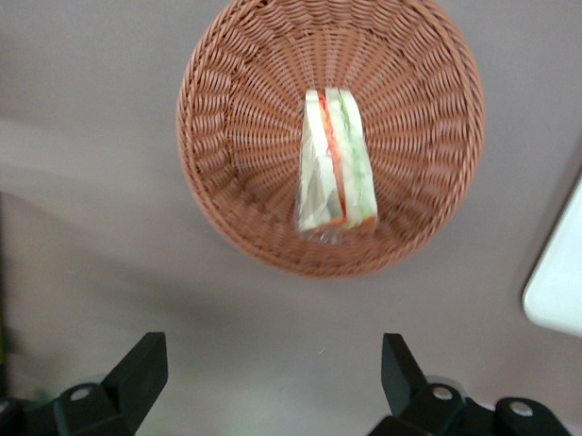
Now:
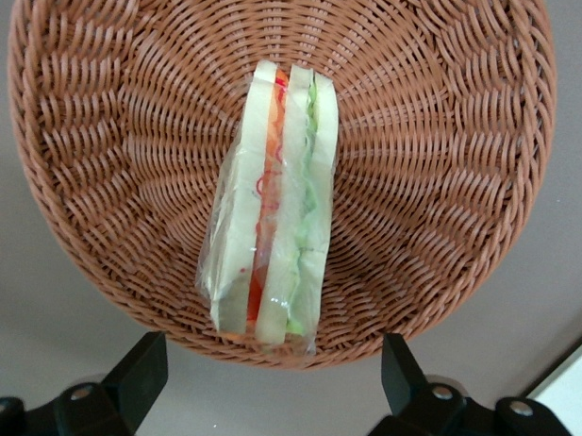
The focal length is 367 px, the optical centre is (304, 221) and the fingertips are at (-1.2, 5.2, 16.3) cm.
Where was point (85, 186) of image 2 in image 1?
[219, 189]
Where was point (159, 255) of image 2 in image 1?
[266, 226]
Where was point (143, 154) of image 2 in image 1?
[245, 164]
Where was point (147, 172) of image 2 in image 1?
[249, 175]
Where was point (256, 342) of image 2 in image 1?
[348, 224]
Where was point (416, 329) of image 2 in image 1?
[438, 225]
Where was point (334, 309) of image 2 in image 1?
[384, 232]
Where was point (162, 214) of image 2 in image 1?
[262, 200]
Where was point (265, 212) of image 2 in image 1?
[335, 163]
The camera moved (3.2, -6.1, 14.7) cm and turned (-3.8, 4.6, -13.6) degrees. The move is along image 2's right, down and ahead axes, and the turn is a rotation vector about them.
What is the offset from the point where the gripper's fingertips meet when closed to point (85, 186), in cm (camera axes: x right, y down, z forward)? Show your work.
In image 1: (219, 189)
Lens distortion: small
Without the rotation = (219, 189) rotated by (3.8, -4.6, 13.6) degrees = (200, 140)
Disparity in x = 200 - 85 = 115 px
Pixels from centre = 200 - 304 = -104 px
Depth = (focal length * move right - pixels from centre * move ahead) / disparity = (367 * 3.2 - (-104) * 14.7) / 115 = (1174.4 - (-1528.8)) / 115 = 2703.2 / 115 = 23.5 cm
Right of the camera: about -14.2 cm
Down from the camera: about -2.2 cm
From the fingertips = (right, down, depth) - fingertips = (-14.2, -2.2, 23.5) - (-1.2, 5.2, 16.3) = (-13.0, -7.4, 7.2) cm
Would closing now pinch that exact spot? no
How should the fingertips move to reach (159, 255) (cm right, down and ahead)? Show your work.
In image 1: (266, 226)
Lens distortion: small
Without the rotation = (266, 226) rotated by (3.8, -4.6, 13.6) degrees = (239, 189)
Disparity in x = 239 - 159 = 80 px
Pixels from centre = 239 - 304 = -65 px
Depth = (focal length * move right - pixels from centre * move ahead) / disparity = (367 * 3.2 - (-65) * 14.7) / 80 = (1174.4 - (-955.5)) / 80 = 2129.9 / 80 = 26.6 cm
Right of the camera = (x - centre x) * depth / focal length = (159 - 304) * 26.6 / 367 = -10.5 cm
Down from the camera = (y - centre y) * depth / focal length = (255 - 221) * 26.6 / 367 = 2.5 cm
From the fingertips = (right, down, depth) - fingertips = (-10.5, 2.5, 26.6) - (-1.2, 5.2, 16.3) = (-9.3, -2.7, 10.3) cm
Would closing now pinch that exact spot? no
